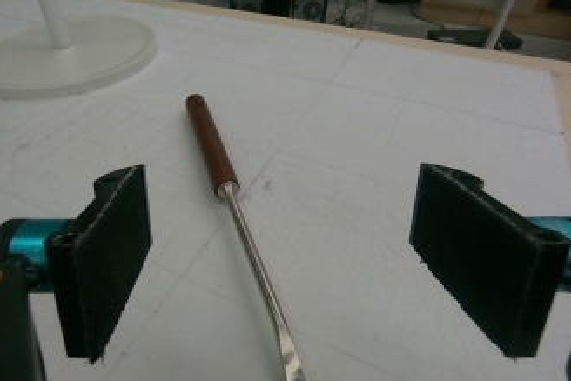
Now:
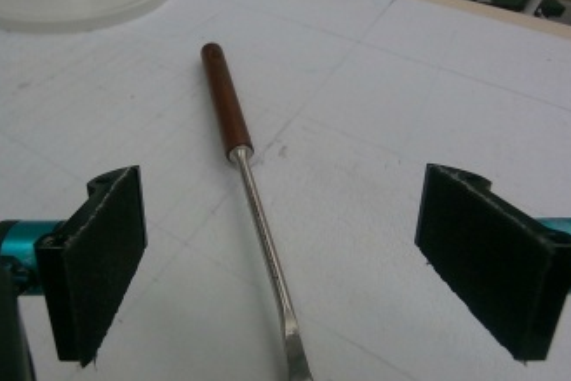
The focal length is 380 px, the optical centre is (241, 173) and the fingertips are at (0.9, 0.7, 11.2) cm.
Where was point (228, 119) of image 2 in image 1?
[214, 159]
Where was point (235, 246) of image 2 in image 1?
[229, 274]
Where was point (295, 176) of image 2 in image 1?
[280, 206]
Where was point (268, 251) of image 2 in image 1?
[260, 274]
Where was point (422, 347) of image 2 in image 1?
[413, 351]
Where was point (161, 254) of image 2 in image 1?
[159, 288]
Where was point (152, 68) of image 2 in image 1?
[141, 122]
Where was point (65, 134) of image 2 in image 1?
[63, 187]
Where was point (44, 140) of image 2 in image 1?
[43, 193]
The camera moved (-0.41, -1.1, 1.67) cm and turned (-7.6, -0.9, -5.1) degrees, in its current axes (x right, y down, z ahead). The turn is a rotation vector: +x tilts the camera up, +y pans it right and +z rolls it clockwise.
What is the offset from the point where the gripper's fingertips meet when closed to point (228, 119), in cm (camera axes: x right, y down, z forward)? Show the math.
Same point in image 1: (214, 159)
Lens distortion: small
Corrected for the turn = (214, 159) rotated by (7.6, 0.9, 5.1) degrees = (223, 106)
Parallax in y = 106 - 119 = -13 px
Pixels from centre = 106 - 173 = -67 px
Depth = (focal length · move down - pixels from centre · move ahead) / parallax = (380 · (-1.1) - (-67) · 1.67) / (-13) = (-418 - (-111.89)) / (-13) = -306.11 / (-13) = 23.5 cm
Right of the camera = (x - centre x) · depth / focal length = (228 - 241) · 23.5 / 380 = -0.8 cm
Down from the camera = (y - centre y) · depth / focal length = (119 - 173) · 23.5 / 380 = -3.3 cm
From the fingertips = (right, down, depth) - fingertips = (-0.8, -3.3, 23.5) - (0.9, 0.7, 11.2) = (-1.7, -4.0, 12.3) cm
Would closing now pinch that exact spot? no
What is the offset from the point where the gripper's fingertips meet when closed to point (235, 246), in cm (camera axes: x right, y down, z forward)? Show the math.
Same point in image 1: (229, 274)
Lens distortion: small
Corrected for the turn = (229, 274) rotated by (7.6, 0.9, 5.1) degrees = (229, 220)
Parallax in y = 220 - 246 = -26 px
Pixels from centre = 220 - 173 = 47 px
Depth = (focal length · move down - pixels from centre · move ahead) / parallax = (380 · (-1.1) - 47 · 1.67) / (-26) = (-418 - 78.49) / (-26) = -496.49 / (-26) = 19.1 cm
Right of the camera = (x - centre x) · depth / focal length = (235 - 241) · 19.1 / 380 = -0.3 cm
Down from the camera = (y - centre y) · depth / focal length = (246 - 173) · 19.1 / 380 = 3.7 cm
From the fingertips = (right, down, depth) - fingertips = (-0.3, 3.7, 19.1) - (0.9, 0.7, 11.2) = (-1.2, 3.0, 7.9) cm
Would closing now pinch that exact spot? no
